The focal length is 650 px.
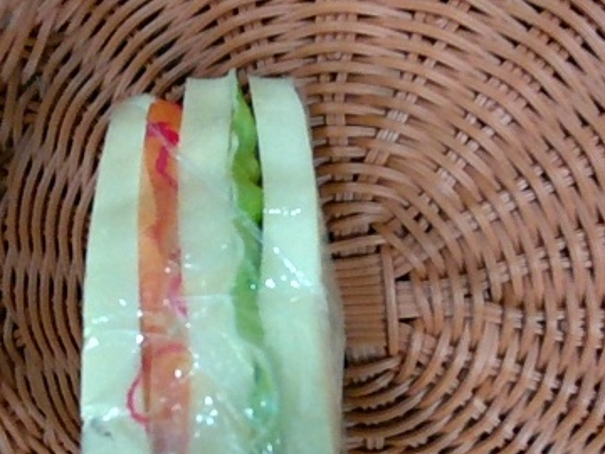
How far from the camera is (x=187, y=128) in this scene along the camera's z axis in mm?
142

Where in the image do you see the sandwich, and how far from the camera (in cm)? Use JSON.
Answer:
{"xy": [205, 369], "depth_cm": 11.6}

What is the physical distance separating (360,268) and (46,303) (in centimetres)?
9.6

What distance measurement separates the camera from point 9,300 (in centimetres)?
19.9

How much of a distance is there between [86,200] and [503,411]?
0.131 meters

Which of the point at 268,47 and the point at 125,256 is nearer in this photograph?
the point at 125,256

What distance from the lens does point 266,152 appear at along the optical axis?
5.57 inches

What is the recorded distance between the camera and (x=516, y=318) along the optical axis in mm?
172

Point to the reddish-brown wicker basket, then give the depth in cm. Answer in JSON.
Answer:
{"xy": [555, 285], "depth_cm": 16.8}

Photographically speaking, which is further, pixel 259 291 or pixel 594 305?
pixel 594 305

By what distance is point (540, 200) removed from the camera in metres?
0.167

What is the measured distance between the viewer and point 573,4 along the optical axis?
0.161 metres

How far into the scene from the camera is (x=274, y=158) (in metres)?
0.141

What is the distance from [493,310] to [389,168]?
4.6 centimetres

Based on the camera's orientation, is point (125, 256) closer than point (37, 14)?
Yes

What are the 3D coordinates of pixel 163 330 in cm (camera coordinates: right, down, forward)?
(-2.6, 1.9, 11.9)

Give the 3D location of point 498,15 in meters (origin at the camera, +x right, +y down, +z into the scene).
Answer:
(0.048, -0.051, 0.165)

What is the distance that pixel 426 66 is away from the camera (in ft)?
0.552

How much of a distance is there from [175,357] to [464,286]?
87mm
